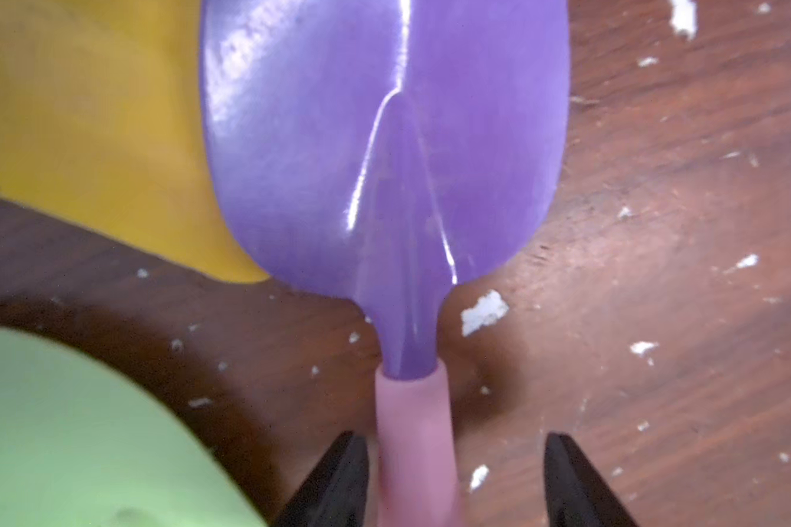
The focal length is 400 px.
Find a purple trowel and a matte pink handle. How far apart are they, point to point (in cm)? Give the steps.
Purple trowel: at (386, 78), depth ≈ 7.3 cm
Matte pink handle: at (413, 443), depth ≈ 8.9 cm
Difference in the image plane ≈ 7.1 cm
Depth difference = 8.9 − 7.3 = 1.6 cm
Straight-line distance = √(difference in the image plane² + depth difference²) = √(7.1² + 1.6²) = 7.3 cm
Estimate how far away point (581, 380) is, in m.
0.112
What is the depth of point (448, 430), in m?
0.093
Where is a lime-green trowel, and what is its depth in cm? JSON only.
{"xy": [6, 431], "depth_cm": 9.0}
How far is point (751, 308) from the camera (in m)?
0.116
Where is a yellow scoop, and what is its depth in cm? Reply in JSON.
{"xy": [50, 45], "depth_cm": 7.3}
